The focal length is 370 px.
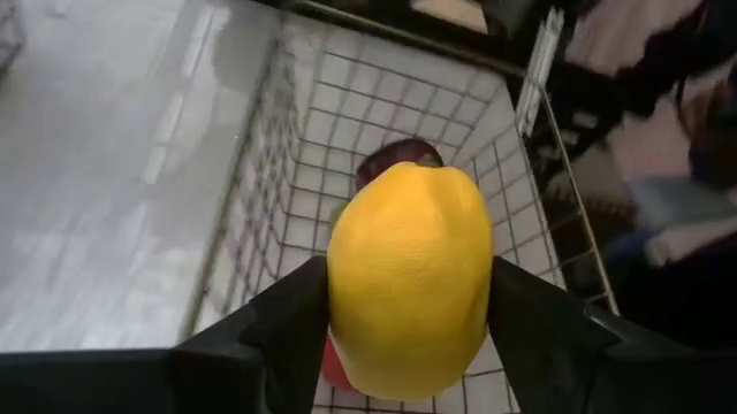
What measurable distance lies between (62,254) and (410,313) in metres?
0.27

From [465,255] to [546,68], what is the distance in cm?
54.6

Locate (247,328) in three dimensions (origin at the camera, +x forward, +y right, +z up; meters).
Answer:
(0.065, -0.022, -0.021)

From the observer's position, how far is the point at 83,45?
0.33 meters

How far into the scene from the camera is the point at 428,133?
43.4 centimetres

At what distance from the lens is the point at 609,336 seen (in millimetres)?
61

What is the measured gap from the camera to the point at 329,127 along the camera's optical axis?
1.258 feet

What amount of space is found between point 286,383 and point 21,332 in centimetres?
24.3

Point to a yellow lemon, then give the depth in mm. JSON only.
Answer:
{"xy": [410, 280], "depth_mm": 86}

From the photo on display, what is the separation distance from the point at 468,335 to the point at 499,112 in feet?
1.57

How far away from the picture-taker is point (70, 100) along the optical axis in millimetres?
303

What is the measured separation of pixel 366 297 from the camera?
0.09 m

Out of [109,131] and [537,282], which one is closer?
[537,282]

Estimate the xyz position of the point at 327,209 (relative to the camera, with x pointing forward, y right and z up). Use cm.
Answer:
(33.2, -3.9, 0.0)

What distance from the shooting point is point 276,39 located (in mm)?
429

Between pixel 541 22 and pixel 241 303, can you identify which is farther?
pixel 541 22

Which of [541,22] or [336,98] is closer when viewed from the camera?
[336,98]

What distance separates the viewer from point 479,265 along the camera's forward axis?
91 mm
